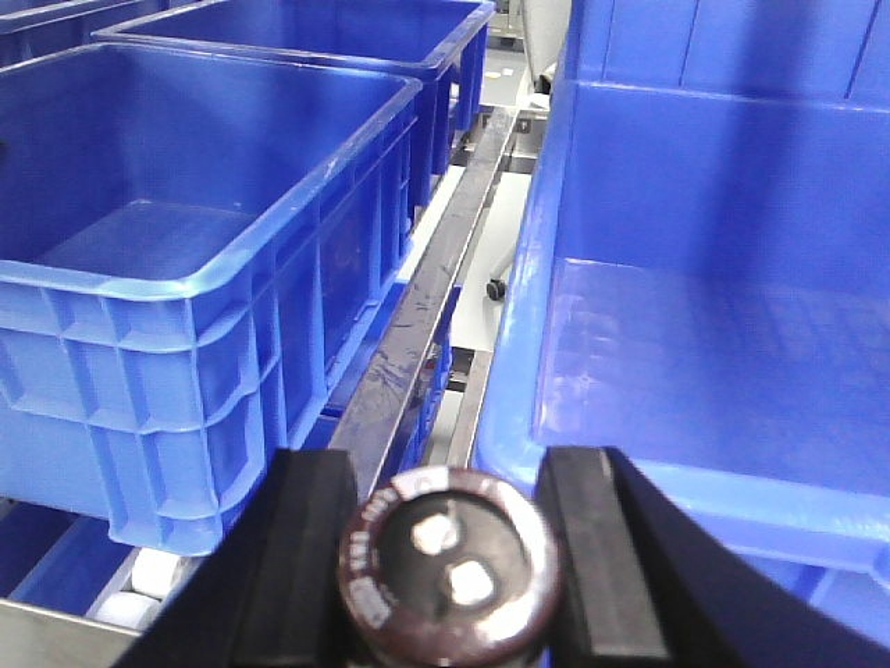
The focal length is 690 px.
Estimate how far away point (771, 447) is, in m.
0.445
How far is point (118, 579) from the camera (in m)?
0.389
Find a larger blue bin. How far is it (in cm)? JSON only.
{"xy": [412, 27], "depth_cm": 105.1}
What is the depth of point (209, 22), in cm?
88.3
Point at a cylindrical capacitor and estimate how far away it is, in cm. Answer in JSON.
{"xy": [449, 569], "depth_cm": 8.5}
